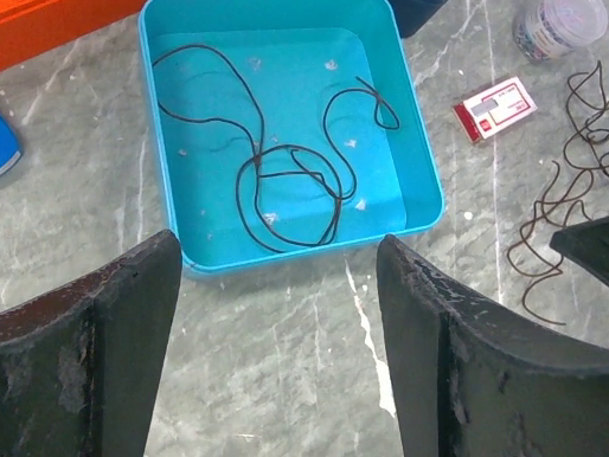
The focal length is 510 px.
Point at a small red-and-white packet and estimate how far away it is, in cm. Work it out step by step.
Location: (500, 104)
Opposite edges: (485, 90), (505, 128)
Apparent span = √((505 − 485)² + (128 − 90)²) = 43 px
Real span ≈ 3.7 cm
Depth = focal length × real span ÷ apparent span = 510 × 3.7 ÷ 43 = 43.9 cm
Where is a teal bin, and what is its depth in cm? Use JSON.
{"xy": [308, 42], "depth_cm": 41.5}
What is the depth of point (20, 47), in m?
0.33
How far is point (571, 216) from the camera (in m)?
0.45
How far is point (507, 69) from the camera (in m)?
0.48
